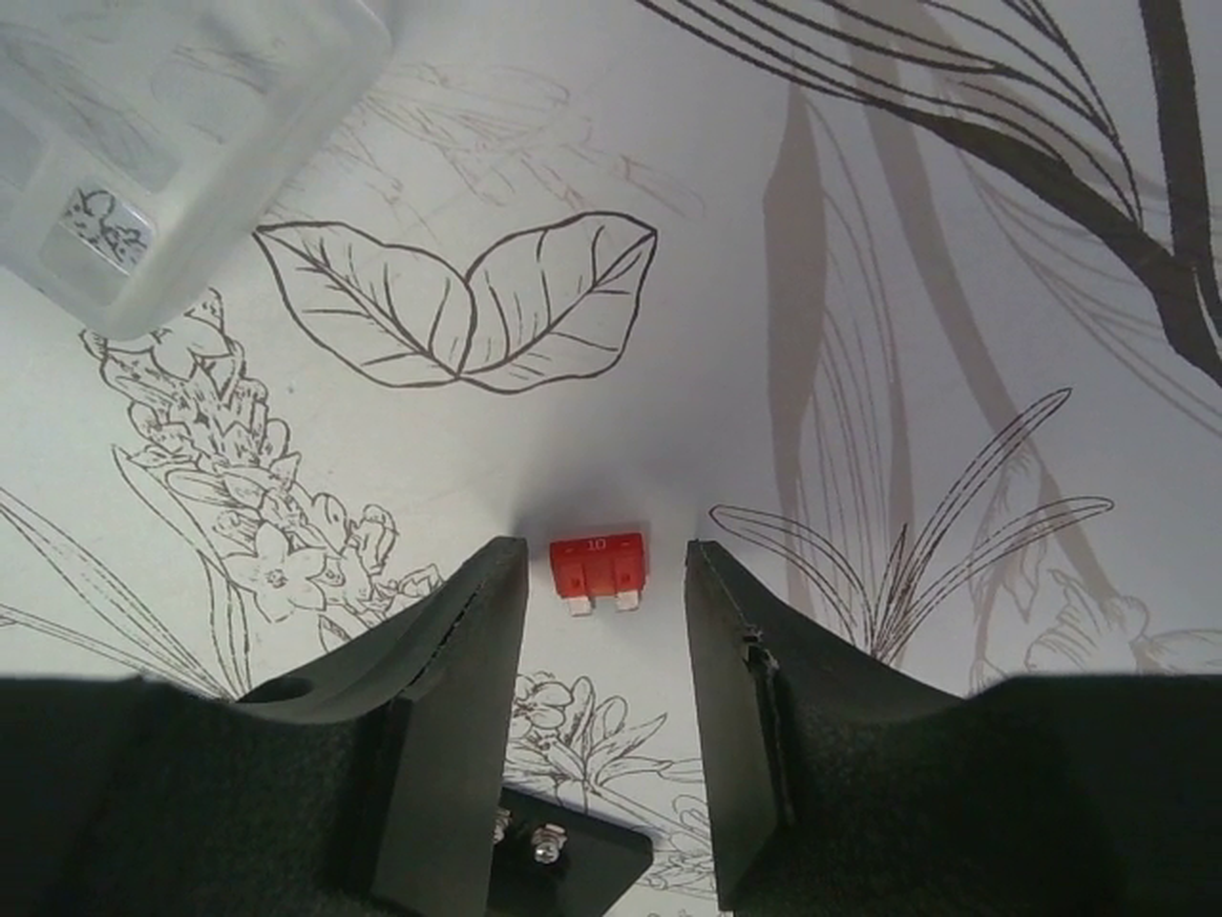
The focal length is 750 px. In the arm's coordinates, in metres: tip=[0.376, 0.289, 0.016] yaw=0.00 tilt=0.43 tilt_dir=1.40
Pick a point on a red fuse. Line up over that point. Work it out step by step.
Red fuse: pixel (592, 568)
Spot straight below the gripper: (588, 549)
Gap right in the image ~ 0.001 m
Gap up in the image ~ -0.004 m
Image right, in the arm's axes = (cos(yaw), sin(yaw)) = (cos(0.00), sin(0.00)) = (1.000, 0.000)
Image up, in the arm's axes = (-sin(yaw), cos(yaw)) = (0.000, 1.000)
Move = gap right * image right + gap up * image up = 0.001 * (1.000, 0.000) + (-0.004) * (0.000, 1.000) = (0.001, -0.004) m
New position = tip + move = (0.376, 0.289) + (0.001, -0.004) = (0.377, 0.285) m
Distance to move = sqrt(0.001**2 + (-0.004)**2) = 0.004 m
Already lined up (within 0.02 m)? 0.004 < 0.02, so yes
